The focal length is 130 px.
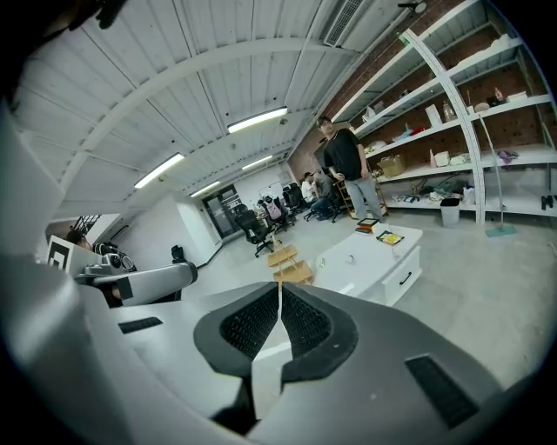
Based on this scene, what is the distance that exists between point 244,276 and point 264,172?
4.06 m

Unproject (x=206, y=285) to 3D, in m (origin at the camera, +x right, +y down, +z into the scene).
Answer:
(-1.584, 1.451, 2.400)

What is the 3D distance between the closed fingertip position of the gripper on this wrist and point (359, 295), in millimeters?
631

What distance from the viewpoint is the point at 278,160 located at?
5133mm

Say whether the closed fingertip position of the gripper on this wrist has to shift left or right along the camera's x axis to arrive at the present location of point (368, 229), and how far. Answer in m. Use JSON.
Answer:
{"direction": "right", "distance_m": 0.683}

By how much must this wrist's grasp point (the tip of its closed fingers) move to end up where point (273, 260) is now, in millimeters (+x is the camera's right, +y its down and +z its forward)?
(-41, 219, 701)

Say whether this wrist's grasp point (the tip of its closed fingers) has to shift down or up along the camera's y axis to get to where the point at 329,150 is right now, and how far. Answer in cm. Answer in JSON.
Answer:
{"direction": "up", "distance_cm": 87.7}

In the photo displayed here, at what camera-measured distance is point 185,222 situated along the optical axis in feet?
12.49

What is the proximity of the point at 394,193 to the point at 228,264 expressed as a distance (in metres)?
3.90

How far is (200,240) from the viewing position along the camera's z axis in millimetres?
4231

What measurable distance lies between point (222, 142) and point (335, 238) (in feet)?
10.98

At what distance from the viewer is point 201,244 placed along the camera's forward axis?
13.651ft

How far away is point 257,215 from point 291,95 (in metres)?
2.91

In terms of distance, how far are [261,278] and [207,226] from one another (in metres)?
4.33

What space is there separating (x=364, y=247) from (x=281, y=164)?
504.8cm

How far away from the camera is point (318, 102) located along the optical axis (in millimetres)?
2776

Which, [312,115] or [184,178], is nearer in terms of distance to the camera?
[312,115]

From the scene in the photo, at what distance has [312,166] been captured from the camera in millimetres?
4560

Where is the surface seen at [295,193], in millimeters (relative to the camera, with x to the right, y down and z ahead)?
(414, -703, 3787)

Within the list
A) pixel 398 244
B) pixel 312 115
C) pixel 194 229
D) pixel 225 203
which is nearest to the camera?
pixel 398 244

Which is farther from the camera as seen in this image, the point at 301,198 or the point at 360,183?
the point at 301,198

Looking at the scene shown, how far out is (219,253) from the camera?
461.5 cm

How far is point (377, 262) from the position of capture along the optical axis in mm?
626

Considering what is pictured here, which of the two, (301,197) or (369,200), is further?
(301,197)

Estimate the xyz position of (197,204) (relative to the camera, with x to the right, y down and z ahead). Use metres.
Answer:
(-3.572, -0.542, 5.033)

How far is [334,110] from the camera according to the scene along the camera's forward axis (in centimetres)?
236.6

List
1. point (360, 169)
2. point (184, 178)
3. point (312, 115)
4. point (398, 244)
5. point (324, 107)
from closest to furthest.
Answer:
point (398, 244)
point (360, 169)
point (324, 107)
point (312, 115)
point (184, 178)
